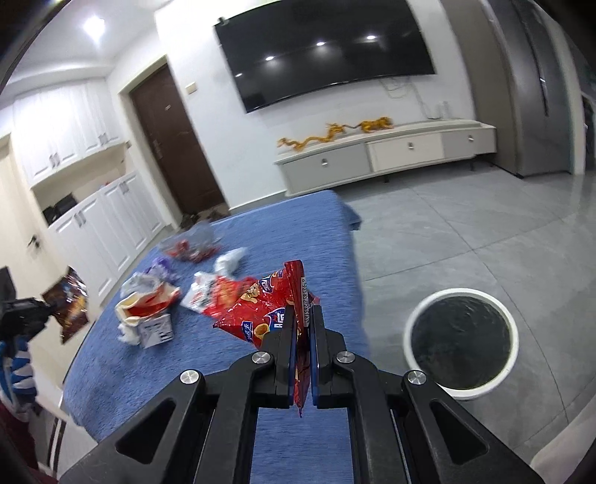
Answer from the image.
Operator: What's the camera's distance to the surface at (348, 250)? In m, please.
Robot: 0.34 m.
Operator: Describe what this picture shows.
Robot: A gripper holds a crumpled snack packet above a table with a blue cover and scattered wrappers, in a living room with a wall-mounted TV, a low cabinet and a lined bin on the floor.
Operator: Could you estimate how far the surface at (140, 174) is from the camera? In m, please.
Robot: 2.17 m.
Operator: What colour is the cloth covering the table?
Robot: The cloth is blue.
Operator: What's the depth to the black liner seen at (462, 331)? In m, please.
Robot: 0.45 m.
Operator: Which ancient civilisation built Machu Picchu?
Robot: Machu Picchu was built by the Inca.
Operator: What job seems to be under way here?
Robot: Clearing rubbish off a table
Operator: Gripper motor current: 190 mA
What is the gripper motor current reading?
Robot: The gripper motor current is 190 mA.
